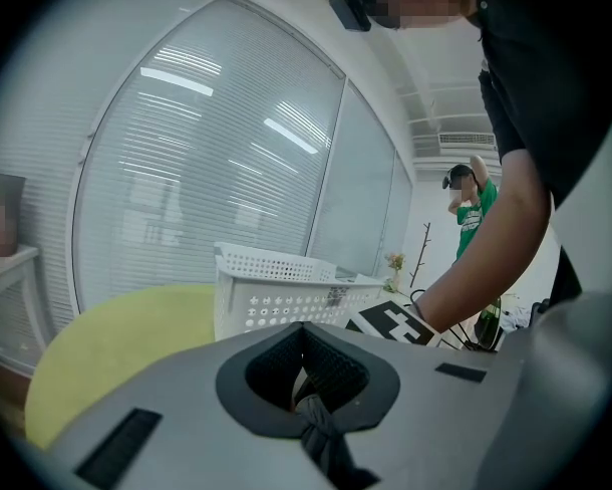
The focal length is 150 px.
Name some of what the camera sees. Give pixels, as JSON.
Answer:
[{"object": "green shirt", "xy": [471, 216]}]

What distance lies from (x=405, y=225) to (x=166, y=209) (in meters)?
2.77

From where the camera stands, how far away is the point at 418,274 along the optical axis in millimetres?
2025

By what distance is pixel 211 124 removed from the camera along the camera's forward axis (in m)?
0.45

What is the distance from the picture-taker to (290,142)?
70.3cm

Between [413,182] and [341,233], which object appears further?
[413,182]

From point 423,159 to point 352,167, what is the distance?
6.711 ft

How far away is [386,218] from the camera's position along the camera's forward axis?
161.6 centimetres

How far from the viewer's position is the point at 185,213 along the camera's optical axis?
476 millimetres

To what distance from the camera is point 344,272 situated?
4.005 ft

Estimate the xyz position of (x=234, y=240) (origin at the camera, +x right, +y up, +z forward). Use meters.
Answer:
(-0.316, 0.021, 0.628)

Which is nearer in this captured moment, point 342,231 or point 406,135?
point 342,231

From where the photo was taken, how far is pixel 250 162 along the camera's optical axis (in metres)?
0.60

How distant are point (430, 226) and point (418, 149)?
145.5 centimetres

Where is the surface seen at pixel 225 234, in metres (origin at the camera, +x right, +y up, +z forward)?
(-0.345, 0.046, 0.598)

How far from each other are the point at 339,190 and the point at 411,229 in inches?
77.32

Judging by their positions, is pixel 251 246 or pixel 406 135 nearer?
pixel 251 246

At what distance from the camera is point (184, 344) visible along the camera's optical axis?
0.820 ft
